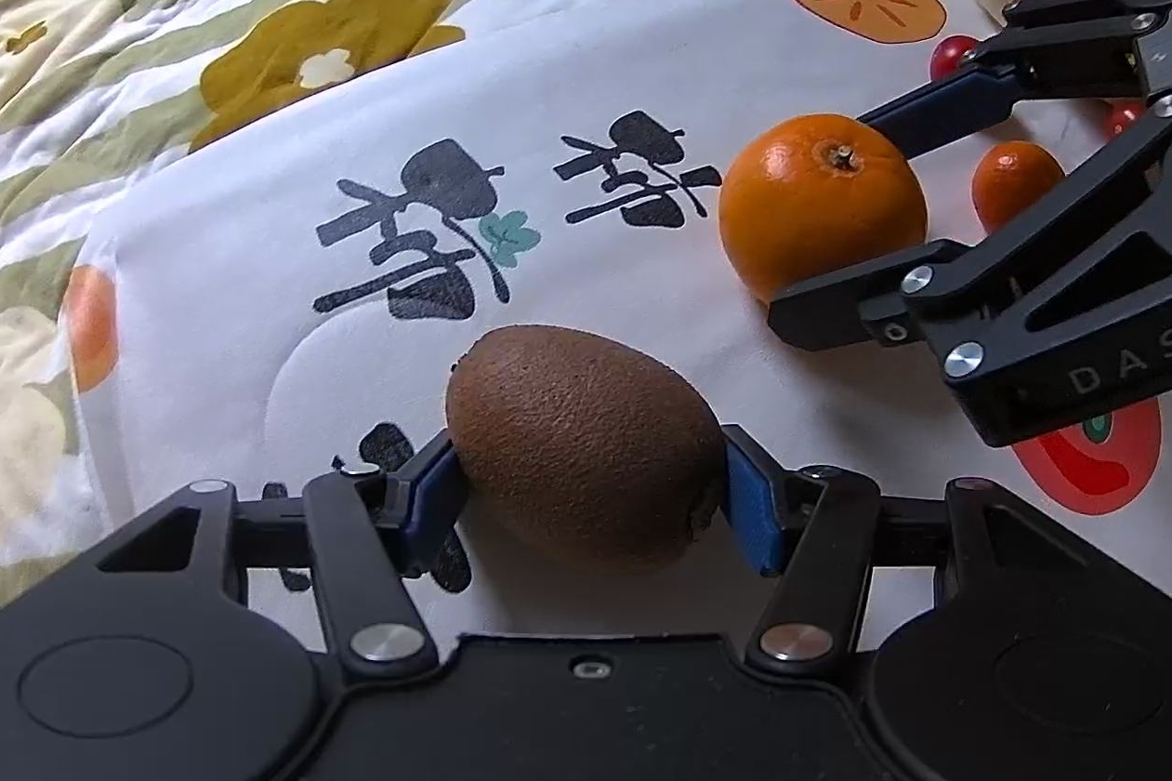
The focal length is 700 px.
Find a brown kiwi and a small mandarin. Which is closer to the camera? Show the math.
Brown kiwi: at (586, 442), depth ≈ 12.4 cm
Small mandarin: at (1019, 186), depth ≈ 18.9 cm
Depths: 12.4 < 18.9
Answer: brown kiwi
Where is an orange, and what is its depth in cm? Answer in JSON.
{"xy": [823, 205], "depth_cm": 16.3}
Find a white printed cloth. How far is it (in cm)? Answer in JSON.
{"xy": [252, 237], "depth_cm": 20.6}
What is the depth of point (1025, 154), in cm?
19.0
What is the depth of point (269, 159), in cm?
22.6
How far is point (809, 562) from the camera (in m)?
0.078
